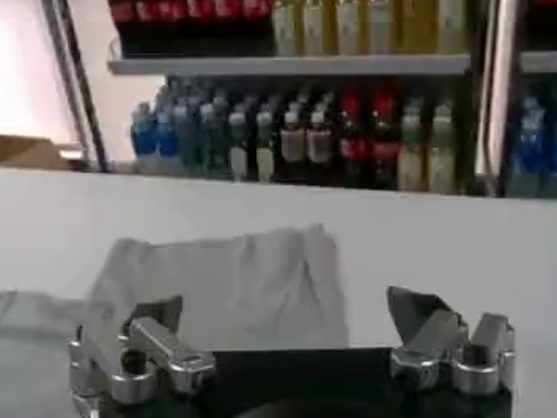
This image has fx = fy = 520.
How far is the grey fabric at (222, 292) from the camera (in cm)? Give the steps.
Actual span ~ 17.5 cm
Edge pixels: (90, 301), (338, 286)
Apparent span = sqrt((338 - 90)**2 + (301 - 286)**2) = 248 px
Depth = focal length * actual span / apparent span = 520 * 17.5 / 248 = 36.7 cm
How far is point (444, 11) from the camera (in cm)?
107.0
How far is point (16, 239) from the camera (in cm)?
45.7
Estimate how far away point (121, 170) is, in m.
2.33
